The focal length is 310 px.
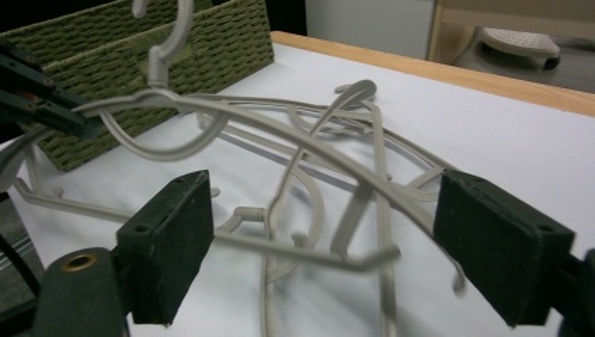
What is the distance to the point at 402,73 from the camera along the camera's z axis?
469 mm

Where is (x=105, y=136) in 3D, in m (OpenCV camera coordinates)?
(-0.253, -0.041, 0.402)

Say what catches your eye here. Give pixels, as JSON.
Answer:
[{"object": "held hanger", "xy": [232, 117]}]

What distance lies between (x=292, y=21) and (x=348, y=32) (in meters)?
0.323

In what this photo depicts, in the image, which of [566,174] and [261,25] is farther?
[261,25]

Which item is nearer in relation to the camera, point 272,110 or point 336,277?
point 336,277

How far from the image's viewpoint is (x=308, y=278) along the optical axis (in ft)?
0.810

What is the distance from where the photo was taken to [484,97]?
396 mm

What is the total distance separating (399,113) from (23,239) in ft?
4.324

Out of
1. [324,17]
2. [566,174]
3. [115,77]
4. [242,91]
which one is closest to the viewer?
[566,174]

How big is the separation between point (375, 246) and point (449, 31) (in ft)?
5.127

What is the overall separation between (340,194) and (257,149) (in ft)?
0.415

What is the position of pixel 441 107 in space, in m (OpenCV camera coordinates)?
(0.187, -0.078, 0.393)

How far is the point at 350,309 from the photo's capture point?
0.737ft

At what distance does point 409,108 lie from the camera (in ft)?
1.309

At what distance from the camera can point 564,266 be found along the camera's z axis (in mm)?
64

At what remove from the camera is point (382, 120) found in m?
0.388

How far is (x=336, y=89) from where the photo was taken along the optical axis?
453 millimetres
